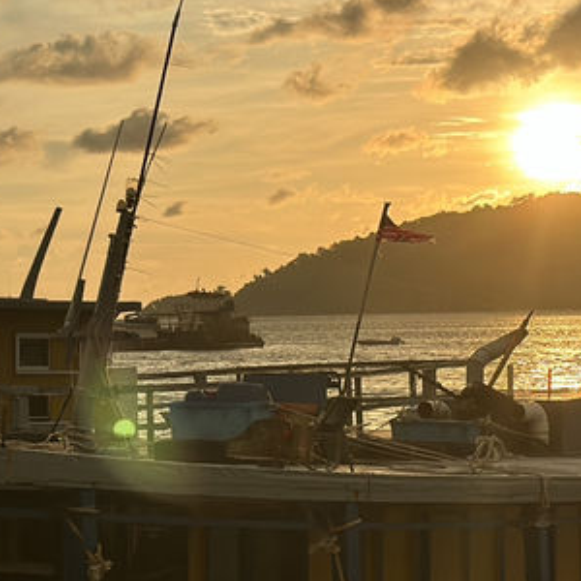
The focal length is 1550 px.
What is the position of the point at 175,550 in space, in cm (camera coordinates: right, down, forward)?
(-97, 219, 1310)

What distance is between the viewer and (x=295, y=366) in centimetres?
2035

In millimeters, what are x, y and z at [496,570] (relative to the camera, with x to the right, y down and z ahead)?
(2037, 2763, 15258)

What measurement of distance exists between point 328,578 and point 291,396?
15.0ft

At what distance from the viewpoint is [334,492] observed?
41.9ft

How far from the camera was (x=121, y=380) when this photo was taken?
74.4 ft

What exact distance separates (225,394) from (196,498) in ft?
5.80

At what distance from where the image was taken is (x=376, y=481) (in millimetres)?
13019

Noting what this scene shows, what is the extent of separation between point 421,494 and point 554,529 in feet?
10.1

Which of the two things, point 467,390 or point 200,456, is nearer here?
point 200,456

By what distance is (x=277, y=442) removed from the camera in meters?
13.9

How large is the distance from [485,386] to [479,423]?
733 mm

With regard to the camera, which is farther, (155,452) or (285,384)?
(285,384)

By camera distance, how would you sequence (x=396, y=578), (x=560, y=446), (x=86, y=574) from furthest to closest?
1. (x=560, y=446)
2. (x=396, y=578)
3. (x=86, y=574)

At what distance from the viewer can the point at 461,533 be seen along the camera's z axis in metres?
14.8

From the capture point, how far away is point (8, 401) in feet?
86.3

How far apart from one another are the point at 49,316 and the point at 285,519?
15.5 meters

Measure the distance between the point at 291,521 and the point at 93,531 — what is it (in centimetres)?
193

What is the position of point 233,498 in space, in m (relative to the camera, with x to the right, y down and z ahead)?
(-0.46, 1.68, 12.51)

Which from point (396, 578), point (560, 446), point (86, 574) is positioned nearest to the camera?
point (86, 574)

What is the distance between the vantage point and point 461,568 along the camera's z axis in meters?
14.9

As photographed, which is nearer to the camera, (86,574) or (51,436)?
(86,574)

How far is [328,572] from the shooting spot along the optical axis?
13.7 m
